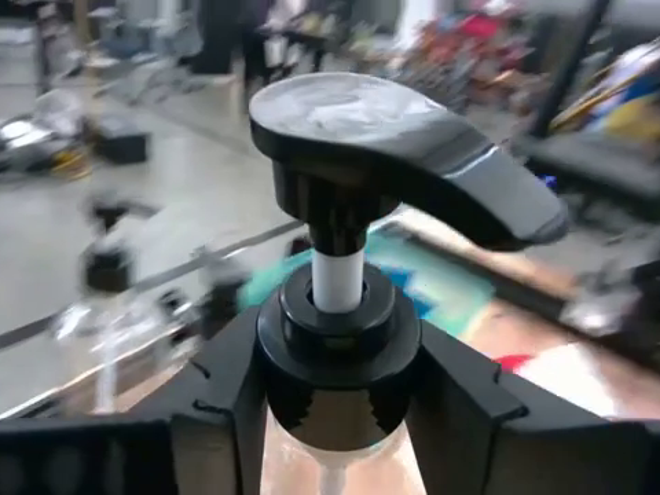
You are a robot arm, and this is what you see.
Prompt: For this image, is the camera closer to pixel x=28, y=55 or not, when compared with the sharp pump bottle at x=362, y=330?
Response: no

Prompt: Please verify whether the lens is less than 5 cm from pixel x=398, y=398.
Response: no

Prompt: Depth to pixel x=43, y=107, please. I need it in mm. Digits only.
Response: 2700

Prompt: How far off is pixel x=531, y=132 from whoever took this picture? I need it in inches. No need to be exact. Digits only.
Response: 40

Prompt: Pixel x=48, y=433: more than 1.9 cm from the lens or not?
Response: yes

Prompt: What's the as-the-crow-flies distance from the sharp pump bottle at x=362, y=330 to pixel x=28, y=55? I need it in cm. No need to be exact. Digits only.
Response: 492

